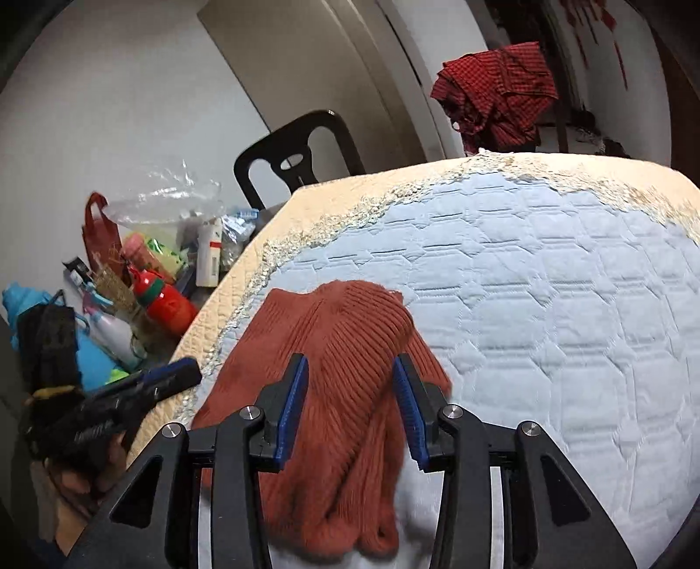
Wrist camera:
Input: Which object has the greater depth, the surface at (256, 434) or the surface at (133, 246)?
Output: the surface at (133, 246)
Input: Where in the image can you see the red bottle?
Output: (166, 301)
